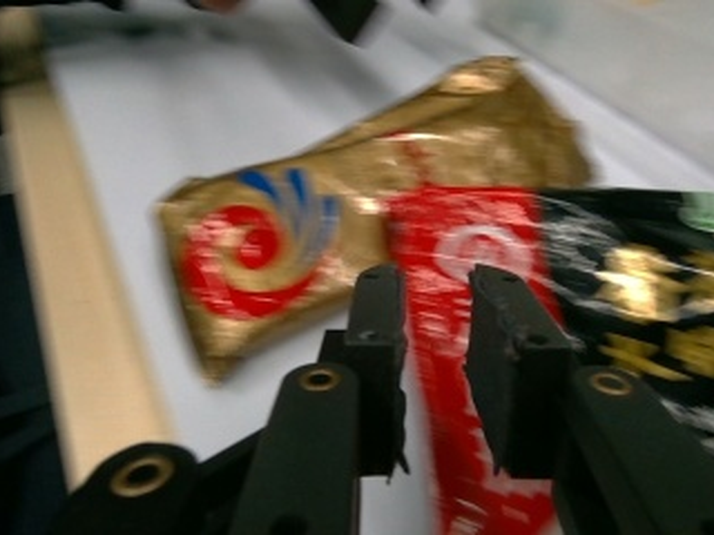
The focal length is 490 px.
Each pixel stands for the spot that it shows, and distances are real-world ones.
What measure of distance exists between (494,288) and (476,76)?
0.535ft

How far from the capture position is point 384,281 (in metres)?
0.09

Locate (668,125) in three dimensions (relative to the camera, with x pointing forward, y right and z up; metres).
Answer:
(0.224, 0.151, 0.069)

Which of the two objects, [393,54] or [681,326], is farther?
[393,54]

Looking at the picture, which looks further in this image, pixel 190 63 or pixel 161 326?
pixel 190 63

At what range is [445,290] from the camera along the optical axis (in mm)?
151

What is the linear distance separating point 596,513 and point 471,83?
19.8 centimetres

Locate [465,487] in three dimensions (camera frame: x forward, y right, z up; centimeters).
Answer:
(11.4, 2.6, -5.2)

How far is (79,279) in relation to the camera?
219 millimetres

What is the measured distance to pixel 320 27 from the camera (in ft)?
1.05

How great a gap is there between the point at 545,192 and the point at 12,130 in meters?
0.29

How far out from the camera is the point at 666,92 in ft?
0.71

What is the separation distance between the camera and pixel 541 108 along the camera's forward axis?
209mm

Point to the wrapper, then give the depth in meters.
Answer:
[440,368], 0.135 meters

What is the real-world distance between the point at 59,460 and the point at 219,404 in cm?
7.8

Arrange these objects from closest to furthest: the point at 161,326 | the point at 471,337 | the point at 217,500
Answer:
the point at 217,500 → the point at 471,337 → the point at 161,326

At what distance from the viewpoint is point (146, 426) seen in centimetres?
17.3

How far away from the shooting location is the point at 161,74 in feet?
0.97
